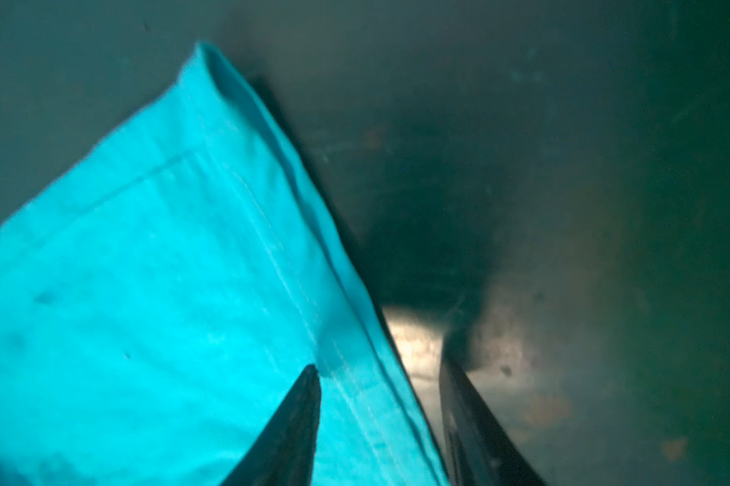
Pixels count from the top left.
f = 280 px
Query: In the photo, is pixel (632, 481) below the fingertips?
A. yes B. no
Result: A. yes
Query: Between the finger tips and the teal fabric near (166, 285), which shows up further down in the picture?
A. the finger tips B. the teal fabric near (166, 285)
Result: A. the finger tips
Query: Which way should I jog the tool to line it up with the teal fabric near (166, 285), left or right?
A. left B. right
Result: A. left
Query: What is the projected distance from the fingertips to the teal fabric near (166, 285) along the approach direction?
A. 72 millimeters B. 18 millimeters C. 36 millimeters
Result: B. 18 millimeters
